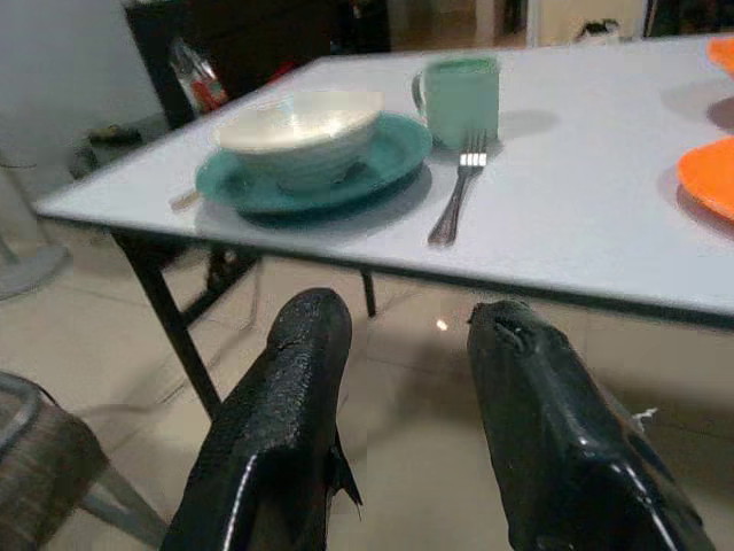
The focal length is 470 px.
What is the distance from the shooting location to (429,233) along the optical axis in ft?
1.257

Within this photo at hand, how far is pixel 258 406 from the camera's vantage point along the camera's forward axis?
6.4 centimetres

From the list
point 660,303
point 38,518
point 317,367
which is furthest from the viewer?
point 38,518

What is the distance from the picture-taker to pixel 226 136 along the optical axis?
447 mm

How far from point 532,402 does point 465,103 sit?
1.431 feet

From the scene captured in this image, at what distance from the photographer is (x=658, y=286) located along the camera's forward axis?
29.4cm

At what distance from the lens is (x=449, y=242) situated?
36.7cm

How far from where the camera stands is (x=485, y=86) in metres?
0.453

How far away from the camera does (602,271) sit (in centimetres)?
31.4

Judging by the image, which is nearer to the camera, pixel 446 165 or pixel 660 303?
pixel 660 303

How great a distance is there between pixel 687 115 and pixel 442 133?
0.830 ft

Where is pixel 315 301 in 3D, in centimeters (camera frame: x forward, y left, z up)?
(9.0, 1.1, -0.5)

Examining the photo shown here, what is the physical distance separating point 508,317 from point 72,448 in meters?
0.790

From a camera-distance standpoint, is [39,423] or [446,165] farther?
[39,423]

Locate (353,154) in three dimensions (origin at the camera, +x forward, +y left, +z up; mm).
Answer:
(426, 16, 109)

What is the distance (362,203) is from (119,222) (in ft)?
0.879

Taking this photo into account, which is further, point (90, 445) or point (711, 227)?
point (90, 445)

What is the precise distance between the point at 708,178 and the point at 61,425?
2.724 ft

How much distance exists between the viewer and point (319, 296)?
0.304 ft

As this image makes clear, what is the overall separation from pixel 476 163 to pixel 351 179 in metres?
0.121

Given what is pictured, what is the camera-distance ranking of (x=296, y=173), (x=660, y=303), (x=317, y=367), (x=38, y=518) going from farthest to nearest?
1. (x=38, y=518)
2. (x=296, y=173)
3. (x=660, y=303)
4. (x=317, y=367)

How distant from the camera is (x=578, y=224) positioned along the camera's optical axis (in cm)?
36.0

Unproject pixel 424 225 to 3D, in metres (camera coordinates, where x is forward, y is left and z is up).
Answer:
(0.392, -0.045, 0.041)
